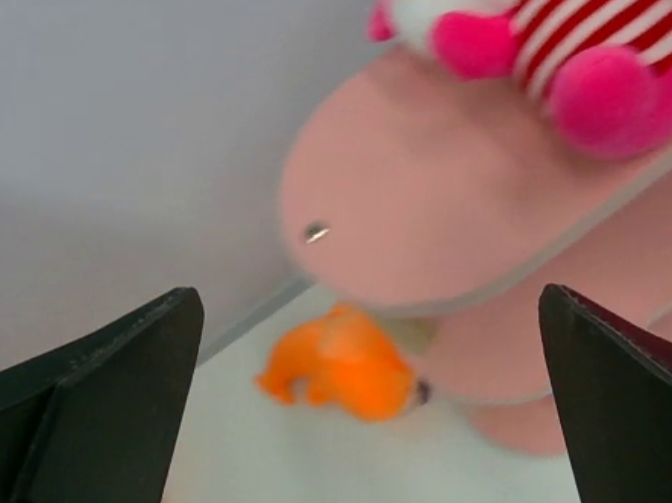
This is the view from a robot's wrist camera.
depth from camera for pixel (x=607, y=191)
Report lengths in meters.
0.262 meters
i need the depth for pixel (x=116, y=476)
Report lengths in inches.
4.1 inches
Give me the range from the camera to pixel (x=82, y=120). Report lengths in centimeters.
53.1 centimeters
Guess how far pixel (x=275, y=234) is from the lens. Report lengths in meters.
0.718 meters
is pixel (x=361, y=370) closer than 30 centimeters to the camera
Nope
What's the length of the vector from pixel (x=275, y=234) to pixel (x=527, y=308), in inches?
14.4 inches
